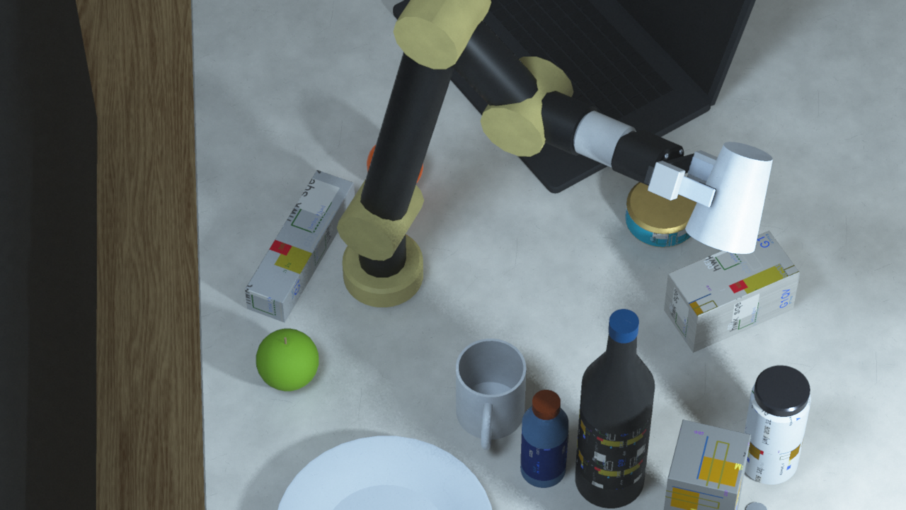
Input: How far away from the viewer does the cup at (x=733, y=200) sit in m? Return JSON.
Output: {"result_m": 2.46}
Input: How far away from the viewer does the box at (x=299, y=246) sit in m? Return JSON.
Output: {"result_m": 2.88}
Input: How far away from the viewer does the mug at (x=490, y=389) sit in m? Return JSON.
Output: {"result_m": 2.80}
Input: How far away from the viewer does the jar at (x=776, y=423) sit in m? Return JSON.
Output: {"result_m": 2.63}
